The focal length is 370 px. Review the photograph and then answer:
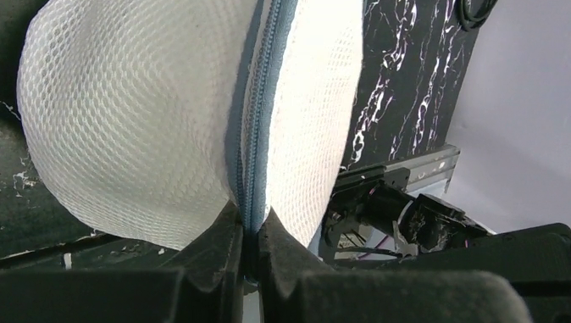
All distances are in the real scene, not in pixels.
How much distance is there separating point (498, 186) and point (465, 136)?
0.348 feet

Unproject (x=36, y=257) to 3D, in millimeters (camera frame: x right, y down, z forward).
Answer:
(-168, 65, 233)

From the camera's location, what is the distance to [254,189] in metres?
0.114

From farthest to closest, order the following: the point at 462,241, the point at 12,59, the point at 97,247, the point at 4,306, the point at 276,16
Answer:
the point at 462,241
the point at 97,247
the point at 12,59
the point at 276,16
the point at 4,306

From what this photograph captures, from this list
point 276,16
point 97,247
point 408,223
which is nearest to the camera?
point 276,16

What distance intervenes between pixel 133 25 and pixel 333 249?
43.2 centimetres

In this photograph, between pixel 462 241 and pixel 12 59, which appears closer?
pixel 12 59

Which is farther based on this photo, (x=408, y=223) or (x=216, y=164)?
(x=408, y=223)

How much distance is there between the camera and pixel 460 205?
0.733 metres

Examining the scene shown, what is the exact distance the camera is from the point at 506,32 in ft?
2.043

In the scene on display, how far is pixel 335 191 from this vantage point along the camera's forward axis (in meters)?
0.463

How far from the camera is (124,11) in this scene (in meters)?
0.137

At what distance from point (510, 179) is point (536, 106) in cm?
13.0

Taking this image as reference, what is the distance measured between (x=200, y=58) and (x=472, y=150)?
2.254 ft

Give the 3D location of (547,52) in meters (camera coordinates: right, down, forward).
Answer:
(0.401, -0.166, 0.591)

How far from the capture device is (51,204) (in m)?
0.226

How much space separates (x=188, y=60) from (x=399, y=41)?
386 millimetres

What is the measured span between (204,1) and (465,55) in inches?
22.87

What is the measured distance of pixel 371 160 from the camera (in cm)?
50.7

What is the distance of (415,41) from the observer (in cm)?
47.9

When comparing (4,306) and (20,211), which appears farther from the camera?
(20,211)

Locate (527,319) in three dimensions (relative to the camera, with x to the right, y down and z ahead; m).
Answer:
(0.021, 0.014, 0.033)

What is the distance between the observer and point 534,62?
1.981 ft
